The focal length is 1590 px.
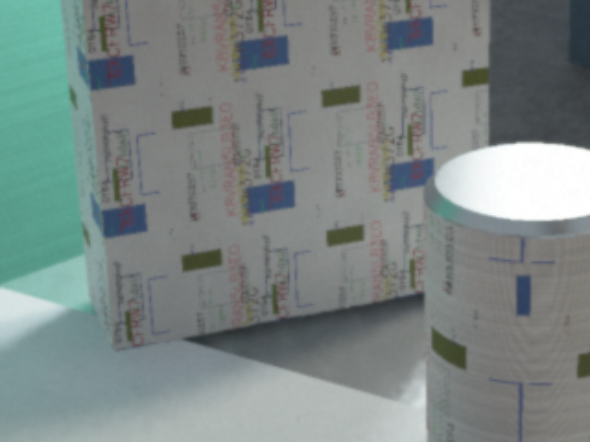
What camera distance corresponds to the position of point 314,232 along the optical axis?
67.5cm

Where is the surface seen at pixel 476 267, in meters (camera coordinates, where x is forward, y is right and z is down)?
(0.511, 0.058, 0.015)

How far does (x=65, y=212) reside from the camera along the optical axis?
976 millimetres

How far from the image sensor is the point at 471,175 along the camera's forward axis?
21.12 inches

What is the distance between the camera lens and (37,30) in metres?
0.93

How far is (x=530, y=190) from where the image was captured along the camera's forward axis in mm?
522

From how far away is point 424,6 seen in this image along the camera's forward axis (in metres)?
0.65

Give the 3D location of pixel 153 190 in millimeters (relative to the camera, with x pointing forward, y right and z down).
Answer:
(645, -56, -12)

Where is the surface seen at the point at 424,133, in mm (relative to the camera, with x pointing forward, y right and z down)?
(674, 55, -37)

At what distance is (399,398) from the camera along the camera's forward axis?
62.4 centimetres

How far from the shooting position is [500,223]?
0.50m

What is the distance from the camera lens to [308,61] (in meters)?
0.65
